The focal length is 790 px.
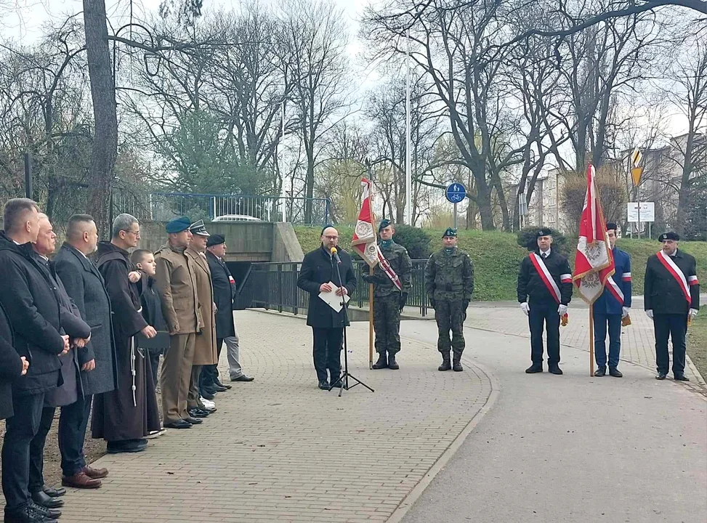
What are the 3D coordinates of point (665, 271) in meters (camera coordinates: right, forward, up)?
(4.17, 10.52, -0.13)

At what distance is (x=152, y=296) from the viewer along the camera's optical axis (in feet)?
23.2

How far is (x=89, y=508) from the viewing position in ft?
17.0

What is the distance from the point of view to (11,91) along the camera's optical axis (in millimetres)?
13789

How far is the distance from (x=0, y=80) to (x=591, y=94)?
1162 inches

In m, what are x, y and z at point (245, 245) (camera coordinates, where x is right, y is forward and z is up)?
(-3.86, 28.00, 0.58)

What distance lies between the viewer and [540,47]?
16.6 meters

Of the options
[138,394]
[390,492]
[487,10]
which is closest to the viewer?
[390,492]

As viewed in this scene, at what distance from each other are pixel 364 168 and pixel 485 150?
934 centimetres

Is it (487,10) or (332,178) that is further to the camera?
(332,178)

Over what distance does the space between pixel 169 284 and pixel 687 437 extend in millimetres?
5062

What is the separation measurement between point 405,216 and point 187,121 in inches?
838

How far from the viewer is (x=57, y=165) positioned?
1396 cm

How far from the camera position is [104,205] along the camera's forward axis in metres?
11.2

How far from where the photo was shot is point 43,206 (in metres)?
14.5

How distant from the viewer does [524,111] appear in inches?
1583

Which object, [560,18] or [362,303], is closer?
[560,18]

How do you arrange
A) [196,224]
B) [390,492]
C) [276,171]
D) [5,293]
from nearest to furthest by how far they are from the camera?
[5,293] → [390,492] → [196,224] → [276,171]

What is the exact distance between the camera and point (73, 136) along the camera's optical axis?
14227mm

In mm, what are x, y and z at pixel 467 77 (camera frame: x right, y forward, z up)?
(5081, 34969, 8204)

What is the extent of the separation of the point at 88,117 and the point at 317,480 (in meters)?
11.9

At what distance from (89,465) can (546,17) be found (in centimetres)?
1349

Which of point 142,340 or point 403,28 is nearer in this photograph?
point 142,340
